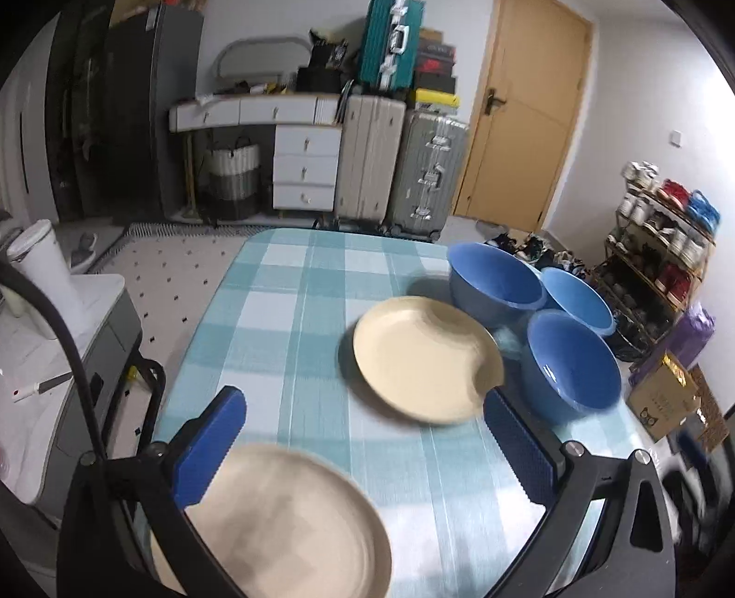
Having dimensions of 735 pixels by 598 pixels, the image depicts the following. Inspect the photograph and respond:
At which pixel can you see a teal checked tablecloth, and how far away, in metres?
(321,284), 0.447 metres

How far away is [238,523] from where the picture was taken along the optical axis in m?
0.17

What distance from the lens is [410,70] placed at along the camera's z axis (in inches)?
43.15

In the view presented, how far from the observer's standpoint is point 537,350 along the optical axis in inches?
13.31

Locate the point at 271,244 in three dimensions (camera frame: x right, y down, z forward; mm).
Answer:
(-185, -105, 520)

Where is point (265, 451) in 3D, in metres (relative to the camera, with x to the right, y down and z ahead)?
(-0.089, 0.133, 0.211)

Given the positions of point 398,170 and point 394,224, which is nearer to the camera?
point 398,170

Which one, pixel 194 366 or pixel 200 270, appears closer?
pixel 194 366

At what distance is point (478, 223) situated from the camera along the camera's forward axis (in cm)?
211.6

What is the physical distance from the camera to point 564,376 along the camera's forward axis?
1.113 ft

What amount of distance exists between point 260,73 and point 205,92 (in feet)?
1.37

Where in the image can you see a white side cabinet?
(47, 368)

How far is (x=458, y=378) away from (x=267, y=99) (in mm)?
1459

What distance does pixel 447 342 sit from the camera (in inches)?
15.14

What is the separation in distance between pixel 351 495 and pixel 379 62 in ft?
5.18

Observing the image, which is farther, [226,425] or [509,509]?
[509,509]

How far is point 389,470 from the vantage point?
24.1 cm

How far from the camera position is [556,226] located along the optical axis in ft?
6.70

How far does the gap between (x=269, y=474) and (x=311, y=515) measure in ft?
0.17
